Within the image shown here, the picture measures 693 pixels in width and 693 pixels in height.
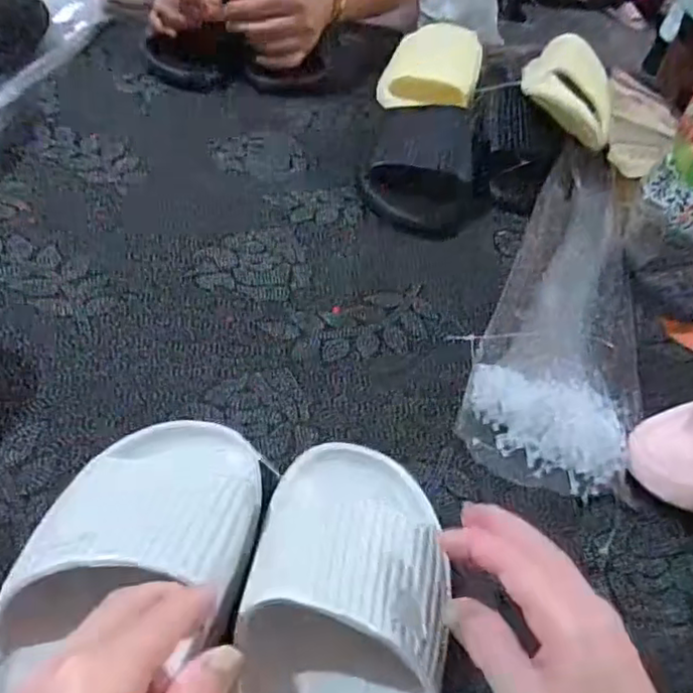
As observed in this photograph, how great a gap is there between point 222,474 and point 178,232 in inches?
10.86

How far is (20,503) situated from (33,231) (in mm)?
254

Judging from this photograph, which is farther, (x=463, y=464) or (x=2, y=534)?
(x=463, y=464)

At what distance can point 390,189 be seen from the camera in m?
0.636

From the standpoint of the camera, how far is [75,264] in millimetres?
530

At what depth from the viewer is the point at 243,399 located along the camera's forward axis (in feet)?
1.529

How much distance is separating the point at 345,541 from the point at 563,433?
19.9 centimetres

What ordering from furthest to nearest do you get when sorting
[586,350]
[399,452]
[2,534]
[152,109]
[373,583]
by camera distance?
[152,109]
[586,350]
[399,452]
[2,534]
[373,583]

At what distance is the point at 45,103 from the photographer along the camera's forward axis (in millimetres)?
664

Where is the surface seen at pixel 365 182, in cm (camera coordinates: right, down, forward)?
(1.8, -16.0, 64.4)

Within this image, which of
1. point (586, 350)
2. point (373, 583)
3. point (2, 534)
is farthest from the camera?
point (586, 350)

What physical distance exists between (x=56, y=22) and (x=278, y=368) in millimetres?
529

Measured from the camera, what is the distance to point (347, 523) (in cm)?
35.4

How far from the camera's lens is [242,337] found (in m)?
0.506

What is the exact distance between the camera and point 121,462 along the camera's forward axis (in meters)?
0.382

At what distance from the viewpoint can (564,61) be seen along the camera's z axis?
688 mm

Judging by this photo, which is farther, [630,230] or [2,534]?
[630,230]

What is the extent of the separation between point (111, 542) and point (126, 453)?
0.075 m

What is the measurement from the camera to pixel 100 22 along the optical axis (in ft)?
2.506

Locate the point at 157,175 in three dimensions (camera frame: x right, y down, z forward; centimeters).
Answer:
(-18.0, -16.3, 62.8)

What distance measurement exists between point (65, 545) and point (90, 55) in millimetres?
600

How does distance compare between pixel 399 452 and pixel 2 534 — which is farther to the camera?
pixel 399 452

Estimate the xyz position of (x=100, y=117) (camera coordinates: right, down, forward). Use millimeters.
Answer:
(-251, -234, 672)
